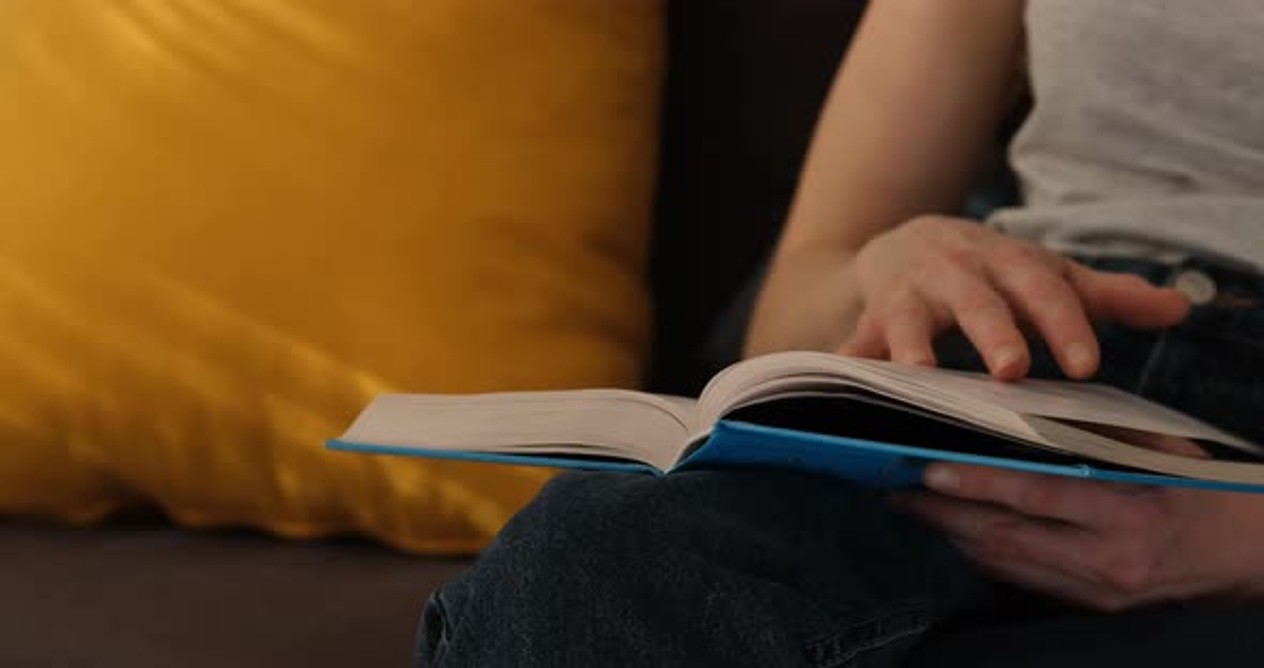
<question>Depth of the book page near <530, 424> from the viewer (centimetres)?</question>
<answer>The camera is 88.6 centimetres from the book page near <530, 424>.</answer>
